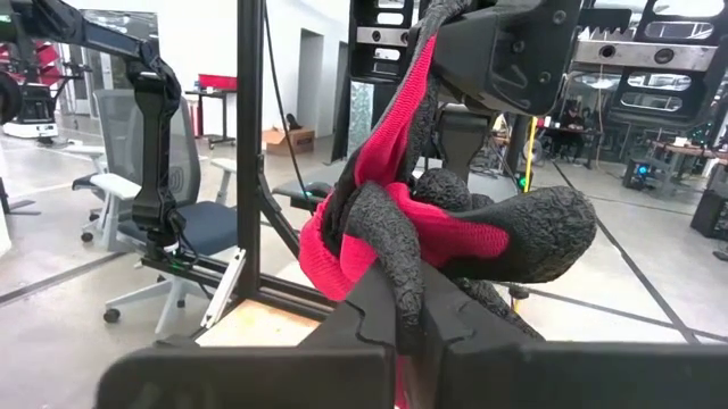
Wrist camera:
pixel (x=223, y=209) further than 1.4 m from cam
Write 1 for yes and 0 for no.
1
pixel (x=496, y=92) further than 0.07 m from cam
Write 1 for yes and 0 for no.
1
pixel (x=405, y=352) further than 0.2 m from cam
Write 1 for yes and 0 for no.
0
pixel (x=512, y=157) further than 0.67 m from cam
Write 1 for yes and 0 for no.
1
